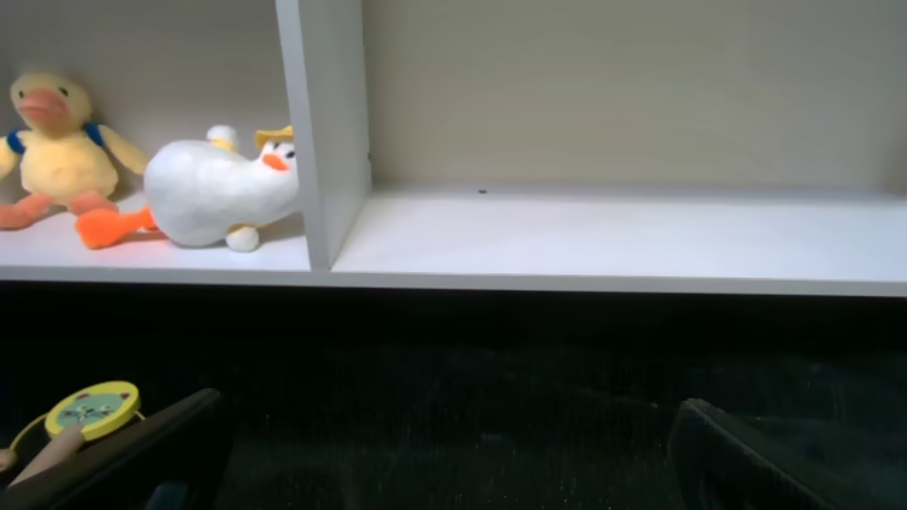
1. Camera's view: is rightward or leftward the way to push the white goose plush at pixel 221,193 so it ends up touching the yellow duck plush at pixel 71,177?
leftward
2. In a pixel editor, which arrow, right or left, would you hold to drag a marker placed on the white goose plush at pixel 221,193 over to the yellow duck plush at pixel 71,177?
left
